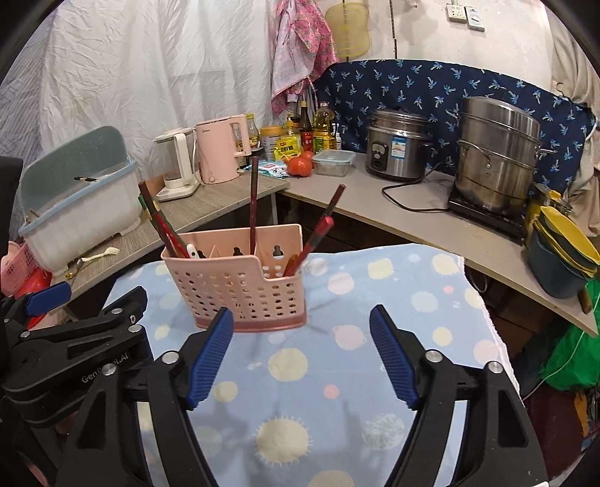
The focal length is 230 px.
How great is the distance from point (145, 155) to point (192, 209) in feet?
1.193

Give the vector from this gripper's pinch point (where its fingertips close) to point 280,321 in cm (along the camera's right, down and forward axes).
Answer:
(-3.3, 6.9, 21.0)

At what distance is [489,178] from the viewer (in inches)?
17.79

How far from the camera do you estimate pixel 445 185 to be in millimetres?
787

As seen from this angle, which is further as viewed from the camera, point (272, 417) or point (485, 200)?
point (485, 200)

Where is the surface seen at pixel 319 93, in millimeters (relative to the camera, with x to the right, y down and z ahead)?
(98, -901, 1093)

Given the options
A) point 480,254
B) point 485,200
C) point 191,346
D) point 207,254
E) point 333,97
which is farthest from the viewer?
point 333,97

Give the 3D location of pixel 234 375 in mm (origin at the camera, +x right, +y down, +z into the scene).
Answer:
(-94, 172, 282)

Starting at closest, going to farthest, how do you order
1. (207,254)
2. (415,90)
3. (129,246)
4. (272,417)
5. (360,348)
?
(272,417), (360,348), (207,254), (129,246), (415,90)

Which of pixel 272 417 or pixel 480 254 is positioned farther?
pixel 480 254

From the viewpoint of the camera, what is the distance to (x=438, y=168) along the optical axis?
92.2 centimetres

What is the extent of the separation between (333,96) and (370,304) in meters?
1.161

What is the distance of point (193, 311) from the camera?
1.082 feet

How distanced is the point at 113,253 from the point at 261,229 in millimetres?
430

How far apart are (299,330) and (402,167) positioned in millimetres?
683

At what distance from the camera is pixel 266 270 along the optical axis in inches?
13.72

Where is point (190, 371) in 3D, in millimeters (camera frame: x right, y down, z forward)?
(-39, 42, 68)

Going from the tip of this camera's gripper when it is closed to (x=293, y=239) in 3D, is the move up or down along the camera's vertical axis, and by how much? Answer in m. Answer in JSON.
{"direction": "up", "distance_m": 0.054}

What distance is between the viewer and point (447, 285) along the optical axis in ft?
1.186

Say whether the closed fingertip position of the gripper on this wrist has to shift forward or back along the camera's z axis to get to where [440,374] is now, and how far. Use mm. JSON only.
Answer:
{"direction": "back", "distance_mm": 67}

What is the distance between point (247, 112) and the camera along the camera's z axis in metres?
0.910

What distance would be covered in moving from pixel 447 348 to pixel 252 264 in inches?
11.91

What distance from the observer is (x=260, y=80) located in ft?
2.820

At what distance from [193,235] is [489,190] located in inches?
28.05

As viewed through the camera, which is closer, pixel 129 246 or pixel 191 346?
pixel 191 346

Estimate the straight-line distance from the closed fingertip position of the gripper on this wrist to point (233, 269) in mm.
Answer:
162

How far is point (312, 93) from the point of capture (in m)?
1.047
